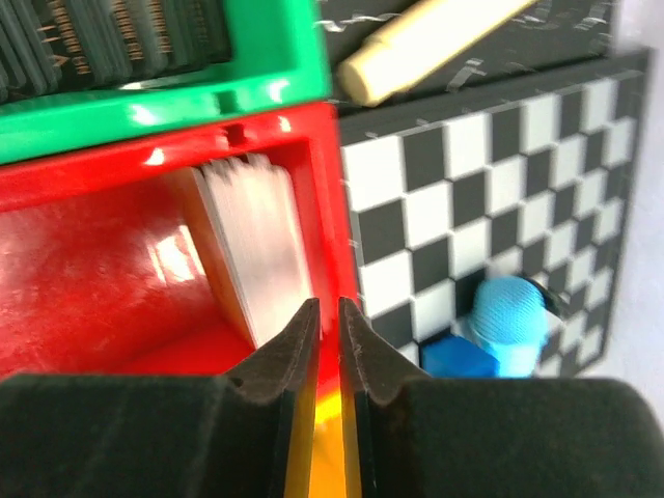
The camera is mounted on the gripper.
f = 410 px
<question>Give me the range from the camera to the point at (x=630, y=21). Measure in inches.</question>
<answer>about 12.8 in</answer>
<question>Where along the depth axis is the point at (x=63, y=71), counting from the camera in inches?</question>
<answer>about 5.6 in</answer>
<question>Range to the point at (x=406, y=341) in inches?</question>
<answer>about 10.9 in</answer>
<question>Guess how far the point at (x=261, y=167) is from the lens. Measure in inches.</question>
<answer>about 6.0 in</answer>
